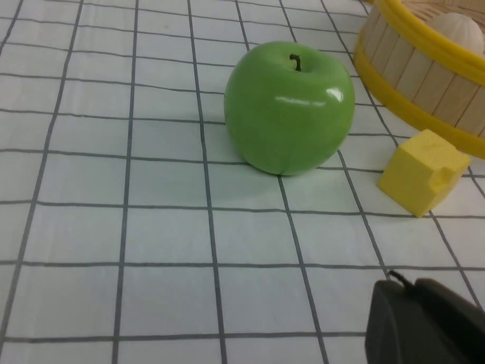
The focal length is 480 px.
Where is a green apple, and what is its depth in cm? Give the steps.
Location: (288, 94)
Edges: (268, 172), (306, 46)
Apparent size = sqrt((306 - 268)^2 + (172 - 46)^2) = 132 px
True size ≈ 7.7 cm
Distance = focal length * true size / apparent size = 480 * 7.7 / 132 = 28.0 cm
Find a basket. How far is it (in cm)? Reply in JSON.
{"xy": [481, 99], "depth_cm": 33.0}
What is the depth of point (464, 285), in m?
0.267
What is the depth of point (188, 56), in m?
0.386
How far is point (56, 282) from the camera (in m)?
0.226
